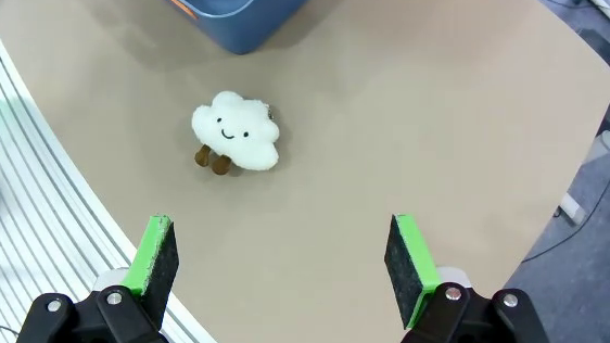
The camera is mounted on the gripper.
1. I'm about to grab the smiling plush @ (237,129). How wide is it? I need it in cm. No need to be exact. Return JSON.
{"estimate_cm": 9}
2. What distance separates the smiling plush @ (237,129) from the camera? I need it in cm. No need to be exact. Return JSON.
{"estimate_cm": 40}
